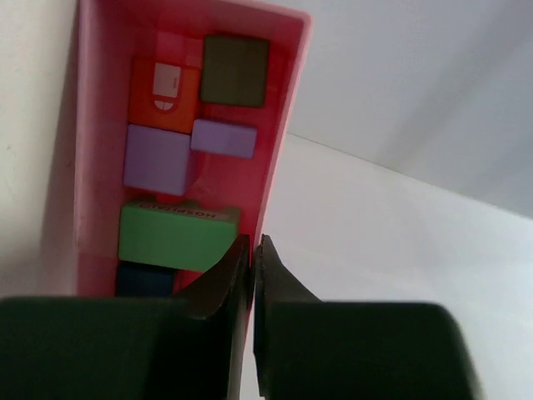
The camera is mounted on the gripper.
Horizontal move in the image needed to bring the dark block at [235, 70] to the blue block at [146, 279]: left.
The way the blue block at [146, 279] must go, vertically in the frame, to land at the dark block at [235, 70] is up.
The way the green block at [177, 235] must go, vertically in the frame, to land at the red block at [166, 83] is up.
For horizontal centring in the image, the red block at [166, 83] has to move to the right.
